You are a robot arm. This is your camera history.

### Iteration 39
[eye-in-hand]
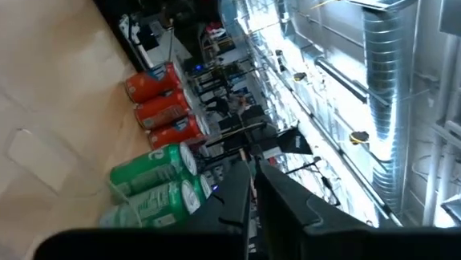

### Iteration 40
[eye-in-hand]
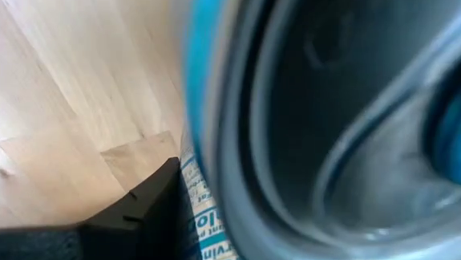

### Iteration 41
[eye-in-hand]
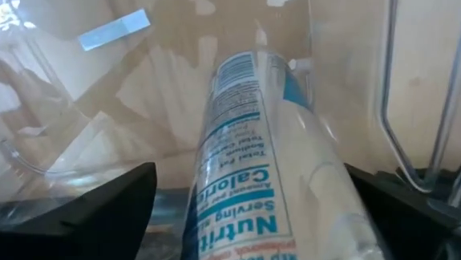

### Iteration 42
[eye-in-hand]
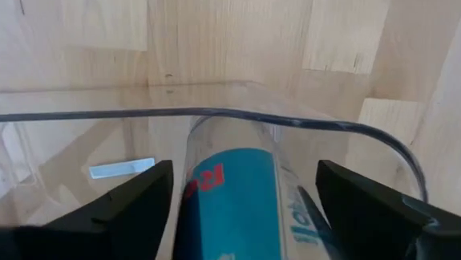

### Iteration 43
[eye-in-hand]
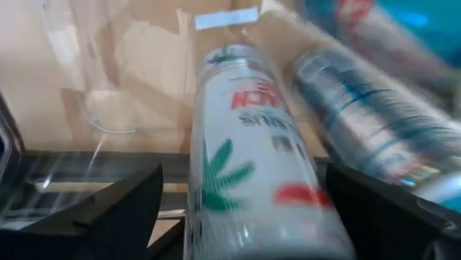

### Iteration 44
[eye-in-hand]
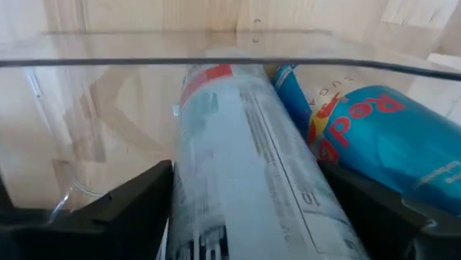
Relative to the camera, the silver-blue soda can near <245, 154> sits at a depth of 0.084 m.
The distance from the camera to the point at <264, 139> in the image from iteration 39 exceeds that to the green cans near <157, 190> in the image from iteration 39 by 3.401 m.
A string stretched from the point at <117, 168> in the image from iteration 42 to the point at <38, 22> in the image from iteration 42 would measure 0.100 m.
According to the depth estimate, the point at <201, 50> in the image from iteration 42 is 0.159 m from the camera.
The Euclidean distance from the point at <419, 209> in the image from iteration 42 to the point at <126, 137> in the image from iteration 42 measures 0.159 m.
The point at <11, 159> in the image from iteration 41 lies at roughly 0.205 m from the camera.
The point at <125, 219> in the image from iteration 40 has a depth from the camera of 0.060 m.
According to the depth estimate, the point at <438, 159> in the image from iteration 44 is 0.079 m from the camera.
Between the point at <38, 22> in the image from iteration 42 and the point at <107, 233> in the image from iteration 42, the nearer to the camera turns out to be the point at <107, 233> in the image from iteration 42.
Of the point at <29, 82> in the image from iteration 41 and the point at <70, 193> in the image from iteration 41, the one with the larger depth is the point at <70, 193> in the image from iteration 41.
